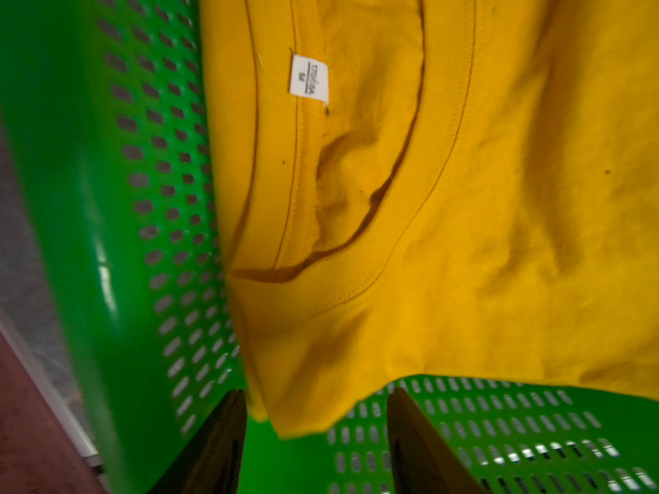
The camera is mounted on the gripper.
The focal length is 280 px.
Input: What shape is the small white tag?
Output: Roughly rectangular
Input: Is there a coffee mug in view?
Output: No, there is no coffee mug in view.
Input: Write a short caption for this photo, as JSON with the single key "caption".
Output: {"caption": "A yellow shirt lying in a green plastic basket, seen from above a gripper"}
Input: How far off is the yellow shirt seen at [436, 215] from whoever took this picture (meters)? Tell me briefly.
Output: Roughly 0.122 meters.
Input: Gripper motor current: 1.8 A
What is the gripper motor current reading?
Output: 1.8 A
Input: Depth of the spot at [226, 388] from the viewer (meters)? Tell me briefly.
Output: Close to 0.120 meters.
